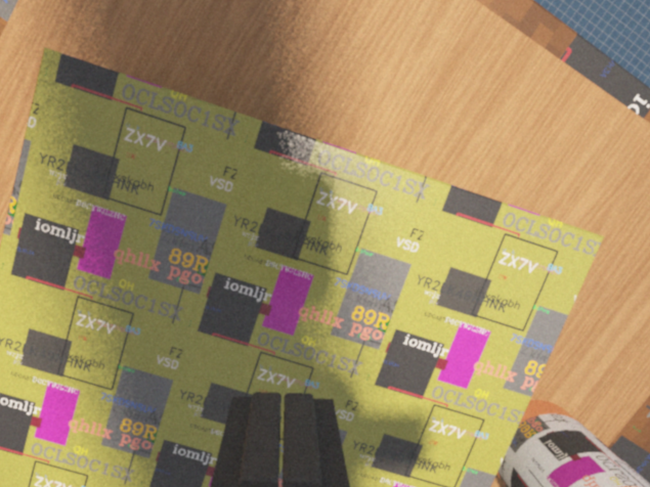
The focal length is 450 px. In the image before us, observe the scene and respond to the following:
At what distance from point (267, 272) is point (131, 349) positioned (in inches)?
2.52

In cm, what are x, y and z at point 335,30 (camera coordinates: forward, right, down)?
(22.5, 0.5, -10.7)

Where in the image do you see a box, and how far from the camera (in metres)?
(244, 295), 0.176 metres

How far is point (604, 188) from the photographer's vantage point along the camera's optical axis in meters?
0.252

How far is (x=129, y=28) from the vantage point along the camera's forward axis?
216mm

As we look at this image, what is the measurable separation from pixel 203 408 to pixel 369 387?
0.070 m

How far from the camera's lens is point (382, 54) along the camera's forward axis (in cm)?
22.9

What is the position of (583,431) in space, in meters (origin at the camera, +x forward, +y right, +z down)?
(0.244, 0.133, 0.097)

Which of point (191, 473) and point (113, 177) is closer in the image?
point (113, 177)

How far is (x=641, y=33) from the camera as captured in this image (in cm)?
117.0

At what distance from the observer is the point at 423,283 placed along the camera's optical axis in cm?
18.2

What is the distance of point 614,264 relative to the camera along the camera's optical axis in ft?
0.855

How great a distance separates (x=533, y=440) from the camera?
0.792ft

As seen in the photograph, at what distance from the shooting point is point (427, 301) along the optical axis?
0.184 meters

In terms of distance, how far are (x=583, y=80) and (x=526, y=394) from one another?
0.162 metres

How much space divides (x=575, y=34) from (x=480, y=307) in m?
0.155
